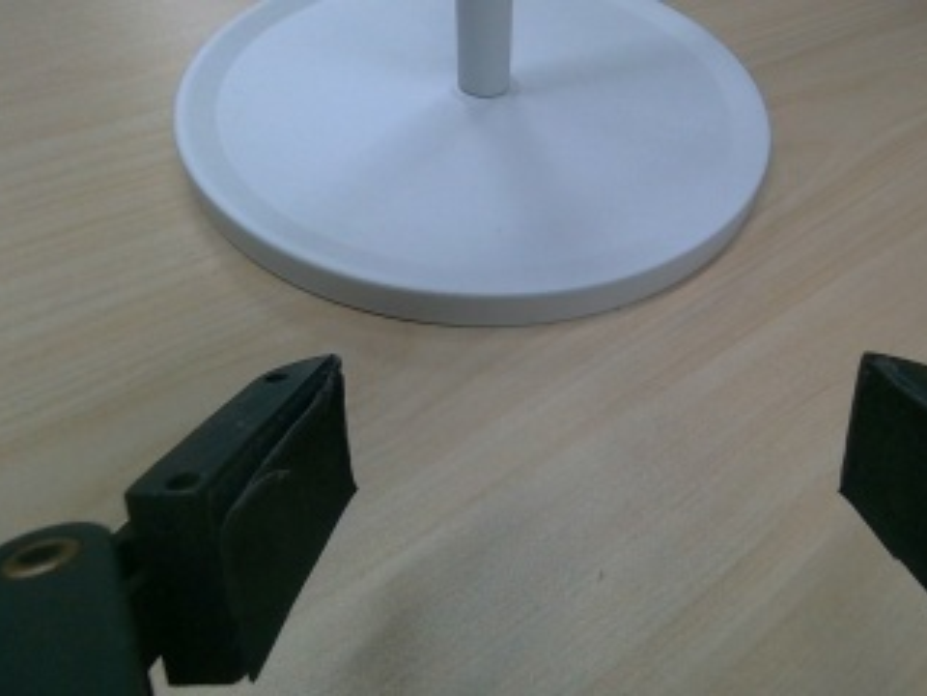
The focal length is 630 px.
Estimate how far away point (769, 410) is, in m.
0.17
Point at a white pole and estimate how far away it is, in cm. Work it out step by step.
Position in the image: (482, 65)
Edge pixels: (459, 49), (508, 49)
Apparent size = 508 - 459 = 49 px
True size: about 1.7 cm
Distance = focal length * true size / apparent size = 630 * 1.7 / 49 = 21.9 cm
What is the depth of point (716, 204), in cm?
20.1
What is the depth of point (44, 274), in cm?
17.6
